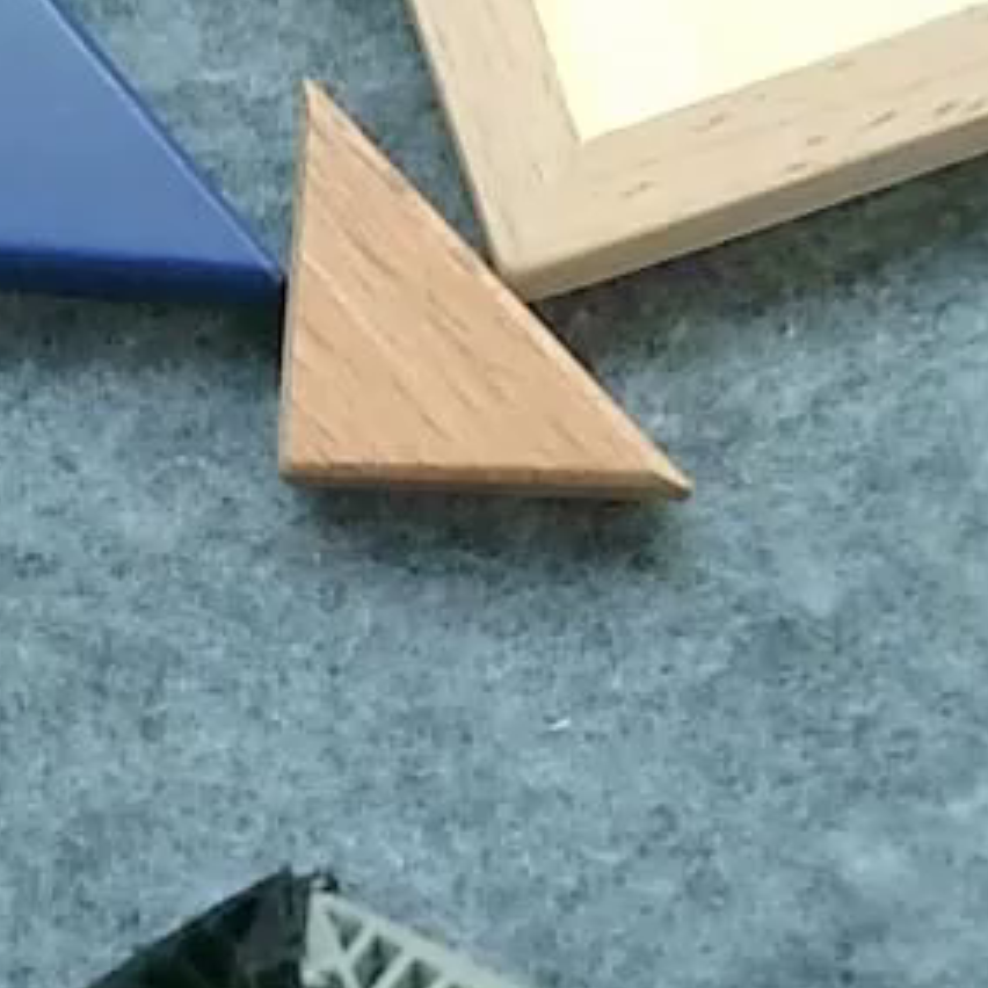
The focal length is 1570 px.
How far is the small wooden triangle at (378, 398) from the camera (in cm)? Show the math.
Actual span: about 2.3 cm
Endpoints: (294, 478), (500, 285)
Apparent span = sqrt((500 - 294)^2 + (478 - 285)^2) = 282 px
Distance = focal length * actual span / apparent span = 1570 * 2.3 / 282 = 12.8 cm
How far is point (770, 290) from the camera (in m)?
0.136
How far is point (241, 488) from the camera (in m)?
0.141
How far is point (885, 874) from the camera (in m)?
0.130
